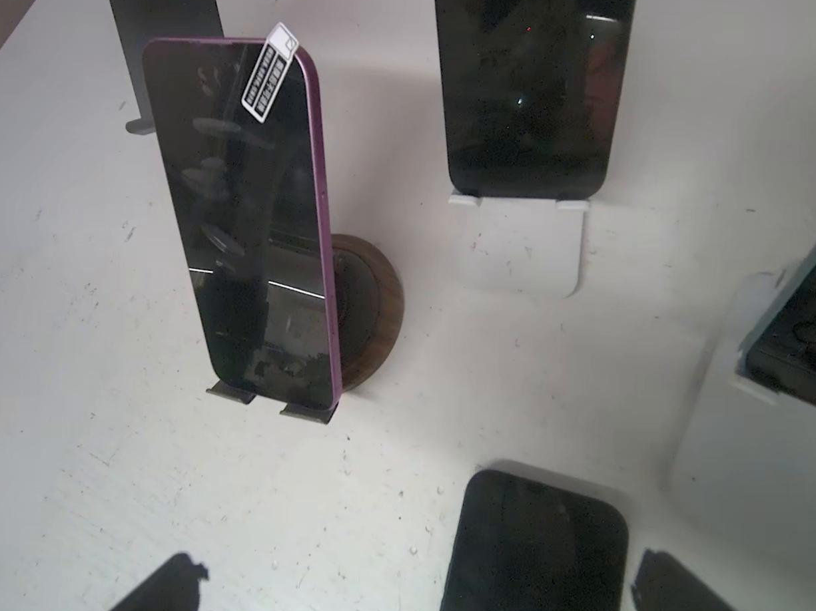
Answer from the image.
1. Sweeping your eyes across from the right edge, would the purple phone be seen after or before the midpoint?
After
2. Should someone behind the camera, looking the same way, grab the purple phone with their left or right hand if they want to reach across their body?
Right
